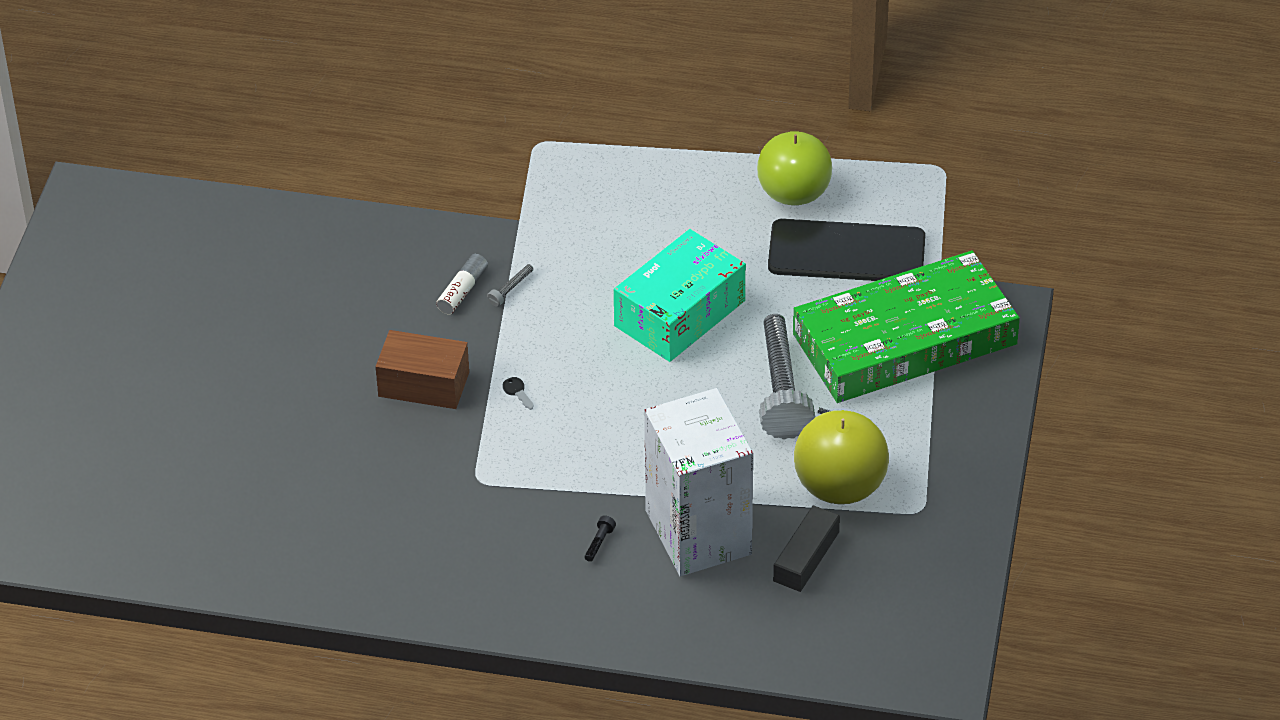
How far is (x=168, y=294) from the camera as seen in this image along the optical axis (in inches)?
128.91

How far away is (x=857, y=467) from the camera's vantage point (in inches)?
119.65

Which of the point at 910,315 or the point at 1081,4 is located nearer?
the point at 910,315

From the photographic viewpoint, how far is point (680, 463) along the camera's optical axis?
2950 millimetres

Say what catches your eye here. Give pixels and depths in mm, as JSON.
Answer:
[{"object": "bolt", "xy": [784, 400], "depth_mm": 3110}, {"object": "phone", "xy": [844, 249], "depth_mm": 3291}]

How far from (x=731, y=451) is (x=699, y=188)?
46.5 cm

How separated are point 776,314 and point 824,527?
244 millimetres

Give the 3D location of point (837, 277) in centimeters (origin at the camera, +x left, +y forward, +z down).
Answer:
(-18.0, 327.3, -7.5)

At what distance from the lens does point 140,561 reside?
3.057 metres

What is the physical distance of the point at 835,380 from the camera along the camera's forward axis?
10.349 ft

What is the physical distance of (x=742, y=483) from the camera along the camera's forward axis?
9.777 ft

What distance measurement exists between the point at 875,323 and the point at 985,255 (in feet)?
4.780

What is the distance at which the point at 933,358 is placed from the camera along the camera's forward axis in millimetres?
3181

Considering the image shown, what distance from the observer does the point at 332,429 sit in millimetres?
3158

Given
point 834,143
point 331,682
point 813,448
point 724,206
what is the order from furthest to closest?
point 834,143 → point 331,682 → point 724,206 → point 813,448

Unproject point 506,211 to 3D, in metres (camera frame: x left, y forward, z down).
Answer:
(0.174, 4.687, -0.193)

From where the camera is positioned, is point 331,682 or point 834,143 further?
point 834,143

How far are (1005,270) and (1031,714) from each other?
71.4cm
